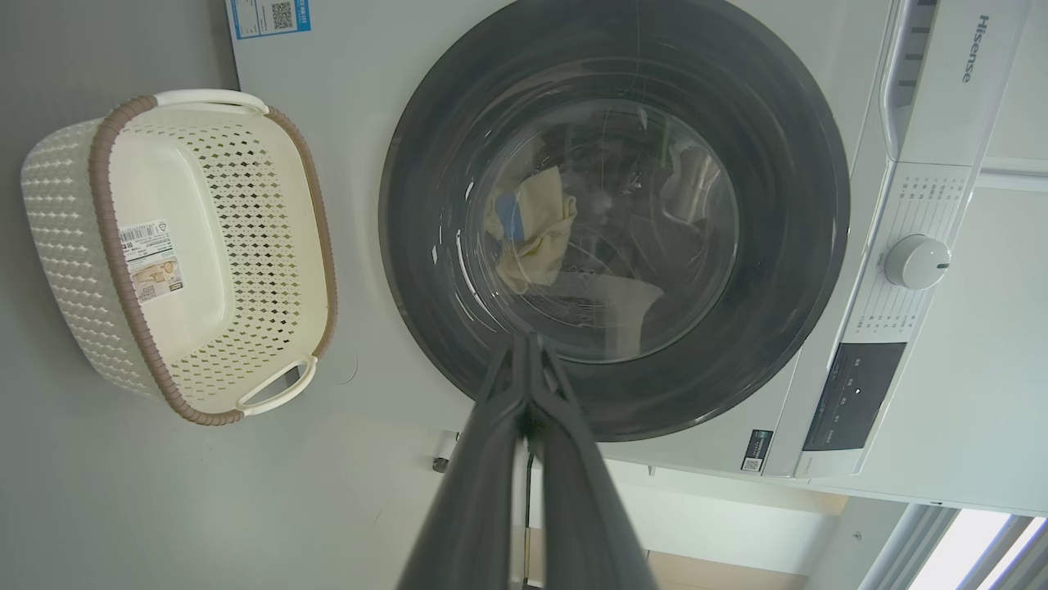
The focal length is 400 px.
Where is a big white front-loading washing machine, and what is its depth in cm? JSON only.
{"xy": [806, 107], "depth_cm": 36.3}
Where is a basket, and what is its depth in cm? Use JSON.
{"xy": [173, 189], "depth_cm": 43.5}
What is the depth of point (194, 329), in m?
0.474
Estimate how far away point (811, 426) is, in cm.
48.5
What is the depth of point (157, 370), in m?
0.312
